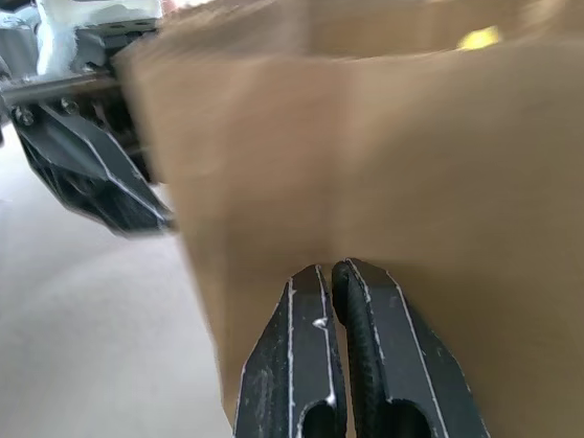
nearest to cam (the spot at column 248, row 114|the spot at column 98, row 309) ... the spot at column 248, row 114
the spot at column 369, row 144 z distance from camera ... 9 cm
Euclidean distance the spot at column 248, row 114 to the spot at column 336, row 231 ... 3 cm
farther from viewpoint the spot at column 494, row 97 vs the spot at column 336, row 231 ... the spot at column 336, row 231
